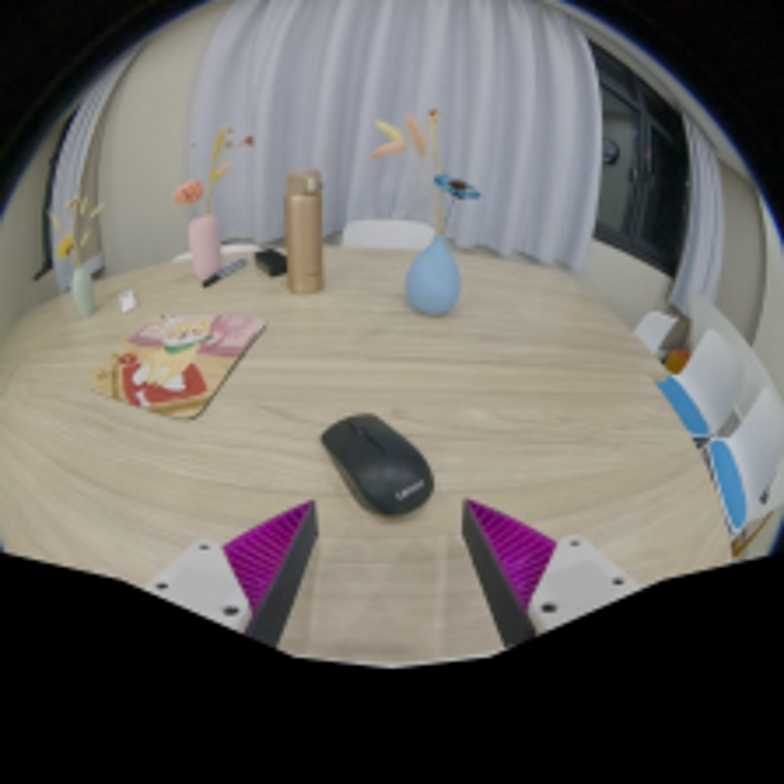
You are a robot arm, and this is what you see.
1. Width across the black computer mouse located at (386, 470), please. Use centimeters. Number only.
5.7
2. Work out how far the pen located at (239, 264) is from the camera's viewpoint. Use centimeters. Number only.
59.4
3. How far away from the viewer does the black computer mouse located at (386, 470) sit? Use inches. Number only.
8.6
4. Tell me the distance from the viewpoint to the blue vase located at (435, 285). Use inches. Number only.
16.5
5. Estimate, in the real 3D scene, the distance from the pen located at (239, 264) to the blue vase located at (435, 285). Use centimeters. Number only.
46.7
